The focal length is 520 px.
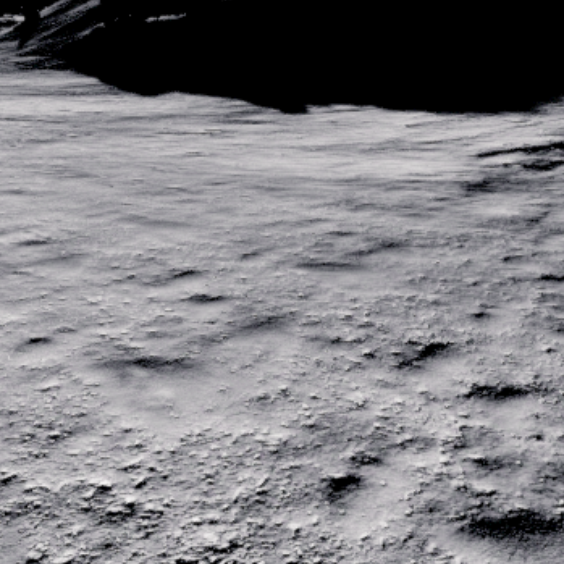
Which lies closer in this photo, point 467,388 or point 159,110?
point 467,388

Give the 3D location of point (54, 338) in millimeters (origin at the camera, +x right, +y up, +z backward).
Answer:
(-2747, -721, -6287)

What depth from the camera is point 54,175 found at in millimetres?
15124

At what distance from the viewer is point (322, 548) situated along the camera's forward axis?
348 centimetres

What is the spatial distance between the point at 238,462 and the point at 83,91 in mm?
42963

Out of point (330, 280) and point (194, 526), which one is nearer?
point (194, 526)

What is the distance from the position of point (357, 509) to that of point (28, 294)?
19.1 ft

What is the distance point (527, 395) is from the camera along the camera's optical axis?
217 inches

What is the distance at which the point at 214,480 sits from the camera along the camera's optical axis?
161 inches

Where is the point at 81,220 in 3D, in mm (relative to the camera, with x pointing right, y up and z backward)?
(-4158, 1198, -11115)

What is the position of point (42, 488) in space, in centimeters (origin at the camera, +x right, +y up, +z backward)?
(-187, -164, -394)

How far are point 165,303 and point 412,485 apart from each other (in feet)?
14.8

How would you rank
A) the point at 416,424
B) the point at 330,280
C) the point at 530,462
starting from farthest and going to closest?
the point at 330,280 > the point at 416,424 > the point at 530,462

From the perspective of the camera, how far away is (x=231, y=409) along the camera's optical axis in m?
5.07

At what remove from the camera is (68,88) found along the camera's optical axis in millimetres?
43181

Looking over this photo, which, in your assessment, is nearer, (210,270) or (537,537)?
(537,537)

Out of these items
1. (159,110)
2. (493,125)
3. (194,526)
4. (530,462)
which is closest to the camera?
(194,526)

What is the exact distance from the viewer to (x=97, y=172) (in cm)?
1573

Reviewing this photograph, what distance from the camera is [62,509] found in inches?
147

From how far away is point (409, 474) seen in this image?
4.26m

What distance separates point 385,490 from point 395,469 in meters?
0.30

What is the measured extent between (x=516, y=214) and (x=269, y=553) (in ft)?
37.1

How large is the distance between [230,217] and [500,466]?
8.47 m
